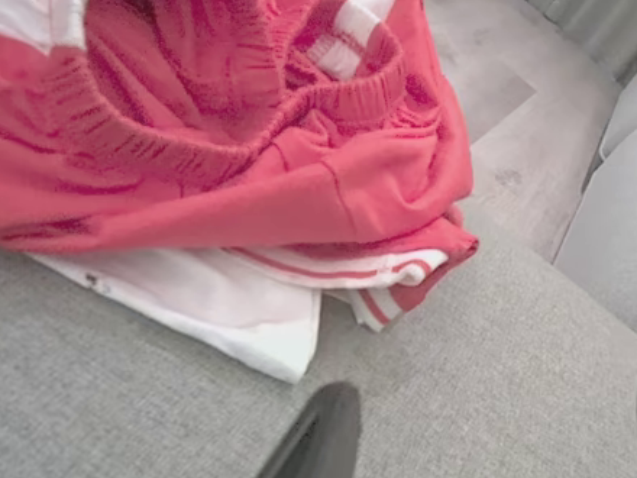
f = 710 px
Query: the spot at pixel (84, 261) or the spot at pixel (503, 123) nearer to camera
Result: spot at pixel (84, 261)
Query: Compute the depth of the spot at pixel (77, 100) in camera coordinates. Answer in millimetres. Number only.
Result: 207
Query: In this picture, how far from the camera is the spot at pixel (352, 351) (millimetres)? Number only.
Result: 252
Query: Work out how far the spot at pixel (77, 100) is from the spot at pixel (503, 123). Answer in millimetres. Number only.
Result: 1749
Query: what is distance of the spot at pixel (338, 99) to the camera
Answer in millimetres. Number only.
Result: 264
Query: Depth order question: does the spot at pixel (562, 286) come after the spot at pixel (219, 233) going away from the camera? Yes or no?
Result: Yes
